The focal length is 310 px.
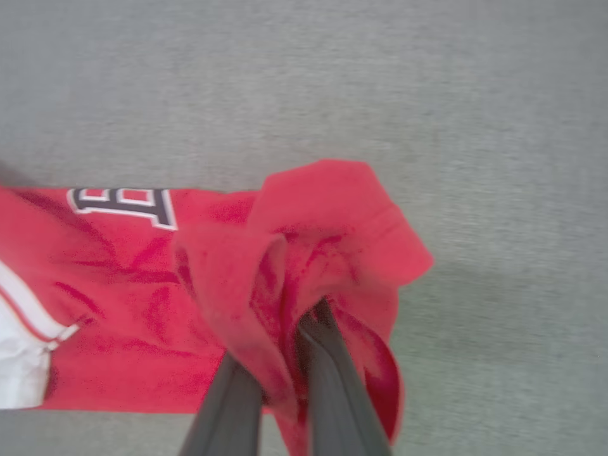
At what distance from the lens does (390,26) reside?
18.8 cm

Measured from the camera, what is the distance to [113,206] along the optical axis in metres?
0.168

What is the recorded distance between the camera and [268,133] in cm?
17.8

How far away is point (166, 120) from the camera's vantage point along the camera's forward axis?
18.5 centimetres

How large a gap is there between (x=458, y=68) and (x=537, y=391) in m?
0.169

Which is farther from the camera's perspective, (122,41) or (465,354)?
(122,41)

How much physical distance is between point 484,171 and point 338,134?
0.077 m

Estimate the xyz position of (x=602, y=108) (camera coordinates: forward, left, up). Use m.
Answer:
(0.171, -0.159, 0.064)

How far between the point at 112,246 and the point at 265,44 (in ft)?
0.501

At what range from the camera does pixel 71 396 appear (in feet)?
0.537

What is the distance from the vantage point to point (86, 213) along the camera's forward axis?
0.557 ft

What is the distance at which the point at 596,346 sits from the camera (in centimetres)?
15.1

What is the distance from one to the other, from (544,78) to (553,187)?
63 mm

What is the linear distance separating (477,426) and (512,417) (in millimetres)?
16

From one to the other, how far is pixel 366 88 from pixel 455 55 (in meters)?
0.054

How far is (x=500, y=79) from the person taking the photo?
17.6 cm

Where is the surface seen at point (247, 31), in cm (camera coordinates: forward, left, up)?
(19.4, 3.6, 12.5)

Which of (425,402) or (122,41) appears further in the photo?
(122,41)

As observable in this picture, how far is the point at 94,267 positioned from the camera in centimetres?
16.8

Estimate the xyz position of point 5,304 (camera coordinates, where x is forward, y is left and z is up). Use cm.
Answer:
(15.8, 16.8, -4.4)

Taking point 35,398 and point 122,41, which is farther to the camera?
point 122,41
